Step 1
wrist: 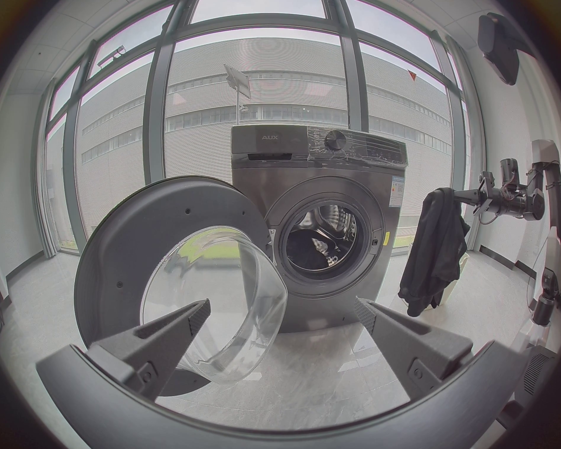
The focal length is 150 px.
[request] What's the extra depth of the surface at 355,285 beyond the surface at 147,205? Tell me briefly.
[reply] 42 cm farther.
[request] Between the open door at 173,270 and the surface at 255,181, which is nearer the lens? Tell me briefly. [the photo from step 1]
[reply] It's the open door at 173,270.
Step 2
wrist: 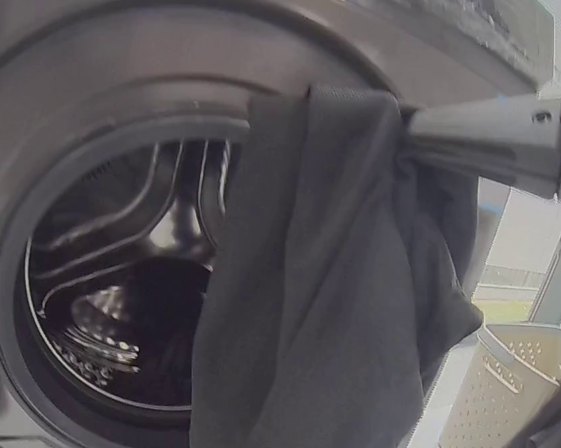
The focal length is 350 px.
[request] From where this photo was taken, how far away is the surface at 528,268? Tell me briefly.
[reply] It's roughly 146 cm from the lens.
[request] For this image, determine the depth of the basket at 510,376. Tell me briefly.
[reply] I'd estimate 53 cm.
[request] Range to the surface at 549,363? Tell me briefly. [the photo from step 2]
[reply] It's roughly 73 cm from the lens.
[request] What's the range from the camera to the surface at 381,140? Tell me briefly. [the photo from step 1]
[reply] It's about 40 cm away.
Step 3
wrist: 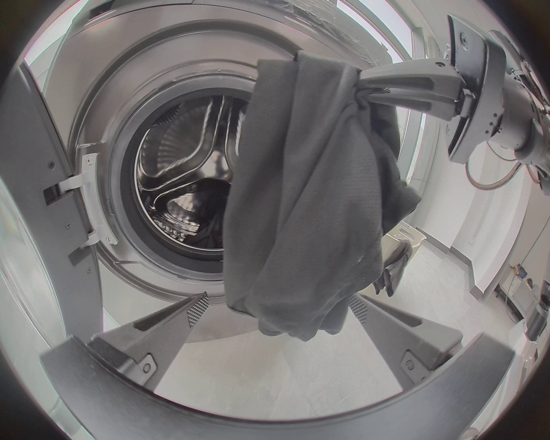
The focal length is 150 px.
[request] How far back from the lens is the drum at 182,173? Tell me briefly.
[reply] Somewhere near 39 cm.
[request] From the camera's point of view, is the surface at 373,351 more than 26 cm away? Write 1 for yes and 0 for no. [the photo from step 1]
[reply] 1
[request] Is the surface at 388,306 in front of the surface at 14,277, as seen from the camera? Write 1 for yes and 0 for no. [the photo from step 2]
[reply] 1
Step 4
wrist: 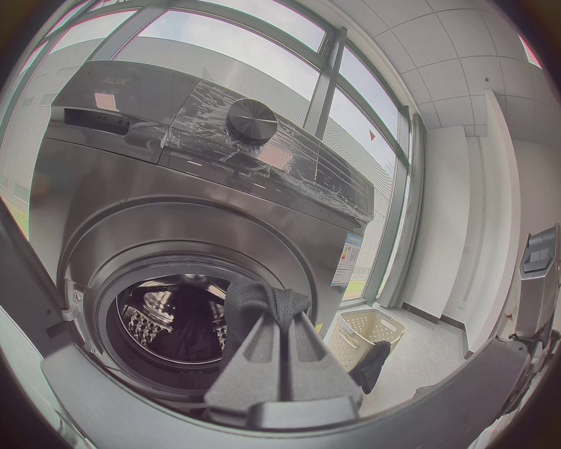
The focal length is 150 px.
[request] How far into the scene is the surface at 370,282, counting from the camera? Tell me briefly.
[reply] Depth: 159 cm.
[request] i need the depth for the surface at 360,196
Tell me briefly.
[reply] Its depth is about 27 cm.
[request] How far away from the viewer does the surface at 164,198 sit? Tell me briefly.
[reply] About 13 cm.
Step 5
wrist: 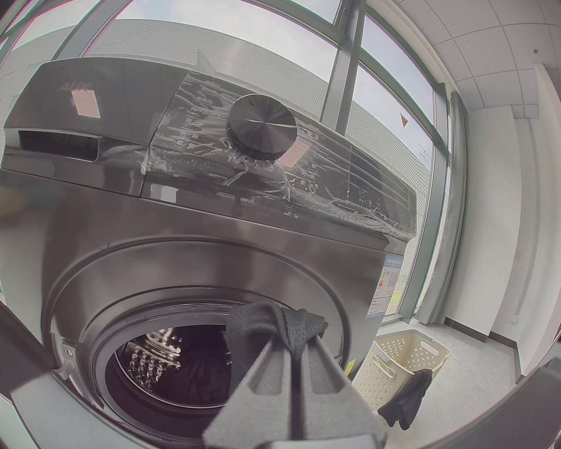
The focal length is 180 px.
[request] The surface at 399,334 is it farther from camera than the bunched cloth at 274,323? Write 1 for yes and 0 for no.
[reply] 1
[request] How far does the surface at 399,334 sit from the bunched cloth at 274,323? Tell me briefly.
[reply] approx 94 cm
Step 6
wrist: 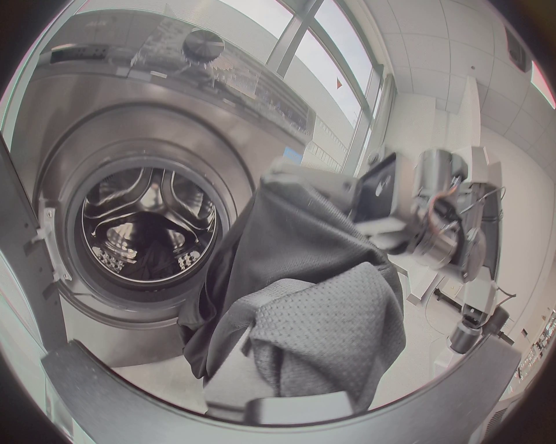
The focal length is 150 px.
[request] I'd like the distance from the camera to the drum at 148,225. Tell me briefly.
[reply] Close to 42 cm.
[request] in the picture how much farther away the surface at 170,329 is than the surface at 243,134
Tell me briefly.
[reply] By about 5 cm.
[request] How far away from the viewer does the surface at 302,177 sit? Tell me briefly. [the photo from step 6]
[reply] Around 11 cm.
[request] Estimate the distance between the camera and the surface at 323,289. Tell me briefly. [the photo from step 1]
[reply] Approximately 56 cm.
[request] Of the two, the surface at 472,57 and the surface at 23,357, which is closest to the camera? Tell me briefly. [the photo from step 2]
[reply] The nearer one is the surface at 23,357.
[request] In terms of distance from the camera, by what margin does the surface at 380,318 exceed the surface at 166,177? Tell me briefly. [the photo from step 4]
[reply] Looks like 58 cm.
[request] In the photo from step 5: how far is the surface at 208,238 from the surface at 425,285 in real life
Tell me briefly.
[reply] The distance is about 218 cm.
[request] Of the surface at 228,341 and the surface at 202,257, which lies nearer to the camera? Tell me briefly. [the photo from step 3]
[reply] Closer: the surface at 202,257
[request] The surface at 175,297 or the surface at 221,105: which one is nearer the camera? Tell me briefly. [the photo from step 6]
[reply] The surface at 221,105 is nearer.
